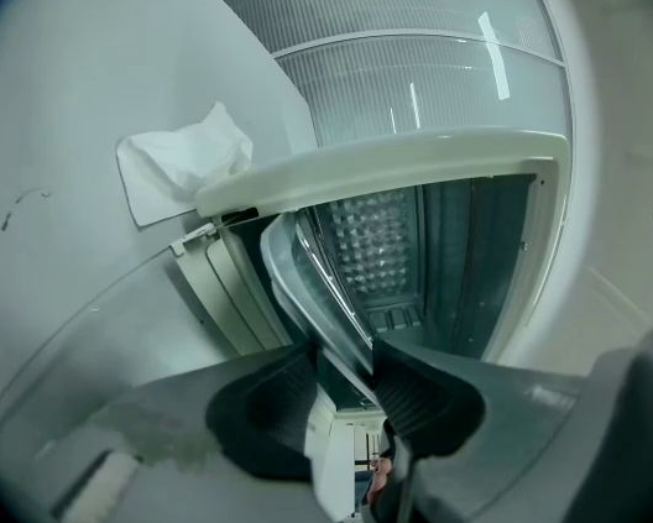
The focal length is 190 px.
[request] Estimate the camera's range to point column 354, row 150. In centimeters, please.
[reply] 7.7 cm
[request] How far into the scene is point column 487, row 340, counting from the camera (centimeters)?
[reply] 15.9 cm
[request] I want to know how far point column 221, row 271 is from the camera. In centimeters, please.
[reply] 11.0 cm
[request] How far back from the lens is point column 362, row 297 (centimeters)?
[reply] 43.2 cm
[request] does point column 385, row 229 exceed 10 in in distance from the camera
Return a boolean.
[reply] true
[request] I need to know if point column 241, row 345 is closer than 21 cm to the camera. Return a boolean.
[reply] true
